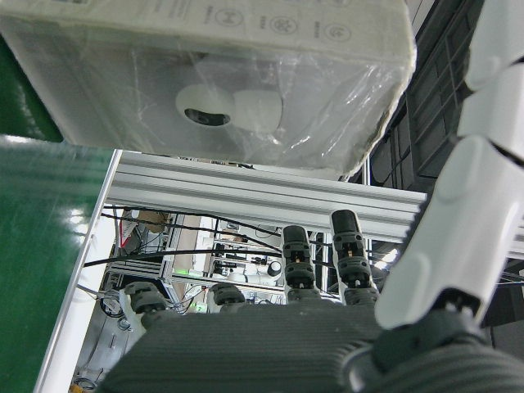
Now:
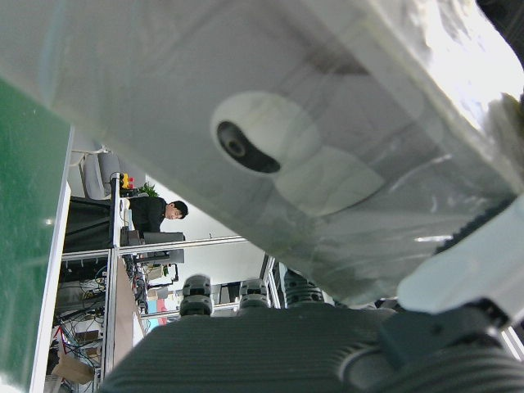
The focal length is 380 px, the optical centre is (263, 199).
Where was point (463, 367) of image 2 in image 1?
on the gripper
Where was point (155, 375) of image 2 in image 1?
on the gripper
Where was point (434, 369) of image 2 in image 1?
on the gripper
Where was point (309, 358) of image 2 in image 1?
on the gripper
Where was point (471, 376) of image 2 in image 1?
on the gripper
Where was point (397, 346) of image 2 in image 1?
on the gripper
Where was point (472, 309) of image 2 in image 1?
on the gripper
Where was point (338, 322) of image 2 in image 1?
on the gripper
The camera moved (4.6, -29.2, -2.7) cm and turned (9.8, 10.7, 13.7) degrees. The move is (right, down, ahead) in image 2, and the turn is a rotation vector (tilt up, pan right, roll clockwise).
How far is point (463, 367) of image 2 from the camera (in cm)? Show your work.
In image 1: it moves with the camera, so can't triangulate
Estimated depth ≈ 8.5 cm
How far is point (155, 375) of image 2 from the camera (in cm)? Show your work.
In image 1: it moves with the camera, so can't triangulate
Estimated depth ≈ 10.5 cm
